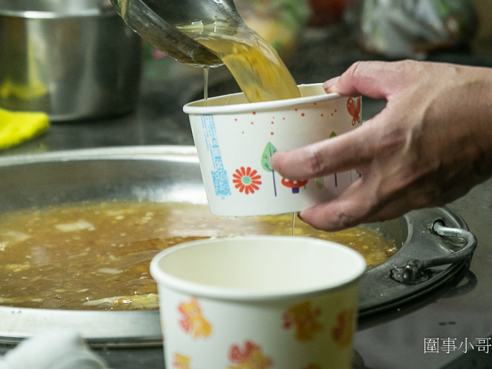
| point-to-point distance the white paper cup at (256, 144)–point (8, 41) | 51.0 cm |
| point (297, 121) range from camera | 96.3 cm |
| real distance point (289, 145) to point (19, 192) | 39.4 cm |
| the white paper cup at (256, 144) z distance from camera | 96.6 cm |
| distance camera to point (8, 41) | 141.1 cm |
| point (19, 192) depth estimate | 128.0 cm |
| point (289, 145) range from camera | 96.4 cm |
